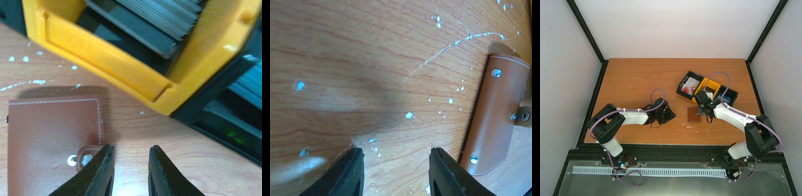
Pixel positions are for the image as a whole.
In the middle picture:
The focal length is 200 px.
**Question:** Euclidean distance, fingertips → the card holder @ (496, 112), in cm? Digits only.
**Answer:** 10.6

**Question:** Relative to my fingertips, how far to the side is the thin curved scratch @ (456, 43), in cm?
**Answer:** 3.9 to the right

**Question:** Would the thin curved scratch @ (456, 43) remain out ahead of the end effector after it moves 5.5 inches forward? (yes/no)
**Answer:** No.

